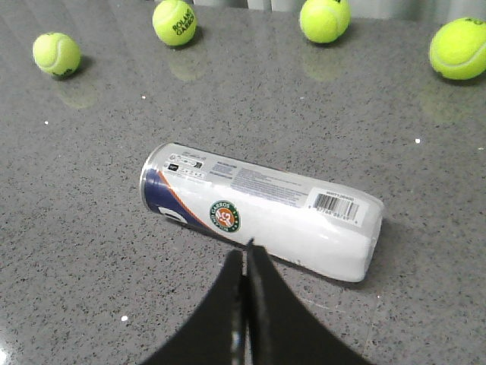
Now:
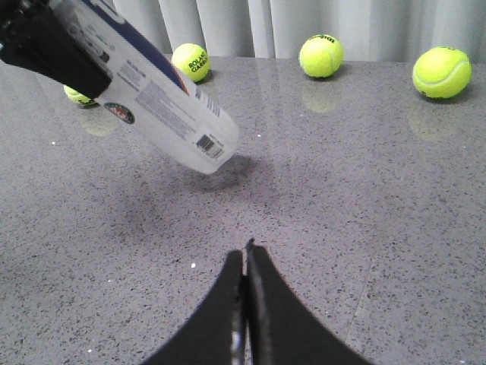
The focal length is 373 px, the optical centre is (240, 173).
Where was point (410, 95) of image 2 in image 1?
[424, 72]
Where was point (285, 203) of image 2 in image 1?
hidden
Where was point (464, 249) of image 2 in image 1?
[475, 286]
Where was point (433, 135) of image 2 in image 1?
[448, 131]
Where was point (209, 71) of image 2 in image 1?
[197, 28]
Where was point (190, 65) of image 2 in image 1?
[175, 28]
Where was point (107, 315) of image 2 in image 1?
[104, 355]
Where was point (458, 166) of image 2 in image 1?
[474, 175]
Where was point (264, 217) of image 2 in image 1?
hidden
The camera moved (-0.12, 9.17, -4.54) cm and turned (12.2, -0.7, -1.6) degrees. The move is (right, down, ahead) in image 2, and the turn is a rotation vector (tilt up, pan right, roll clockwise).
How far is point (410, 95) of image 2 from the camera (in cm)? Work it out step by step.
Match in image 1: (424, 72)
Lens distortion: small
Without the rotation = (424, 72) rotated by (-12.2, 0.7, 1.6) degrees = (425, 158)
Shift in y = 158 - 95 = 63 px
Pixels from centre = 158 - 173 = -15 px
Depth = (focal length × move down - pixels from centre × move ahead) / shift = (373 × 9.17 - (-15) × (-4.54)) / 63 = (3420.41 - 68.1) / 63 = 3352.31 / 63 = 53.2 cm
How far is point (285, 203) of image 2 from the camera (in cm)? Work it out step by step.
Match in image 1: hidden, so can't triangulate
Depth ≈ 39.6 cm
